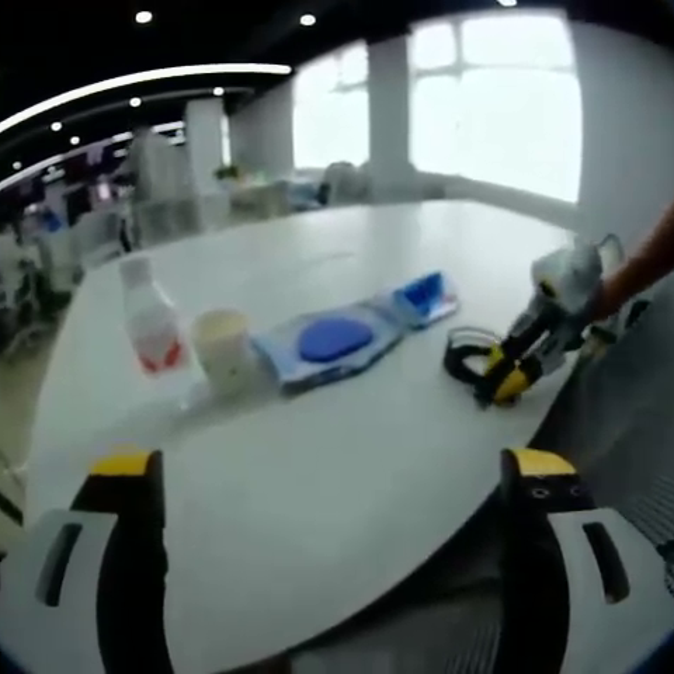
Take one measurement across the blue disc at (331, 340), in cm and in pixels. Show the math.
Real size ≈ 9.8 cm
Endpoints: (299, 340), (372, 340)
Size in the image = 372 - 299 = 73 px
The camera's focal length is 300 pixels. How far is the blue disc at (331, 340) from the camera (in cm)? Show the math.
Distance from the camera = focal length · real size / size in the image = 300 · 9.8 / 73 = 40.3 cm
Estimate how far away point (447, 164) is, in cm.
241.5
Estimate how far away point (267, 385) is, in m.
0.342
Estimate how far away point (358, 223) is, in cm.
106.2
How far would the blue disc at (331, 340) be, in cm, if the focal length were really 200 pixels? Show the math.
Distance from the camera = focal length · real size / size in the image = 200 · 9.8 / 73 = 26.8 cm
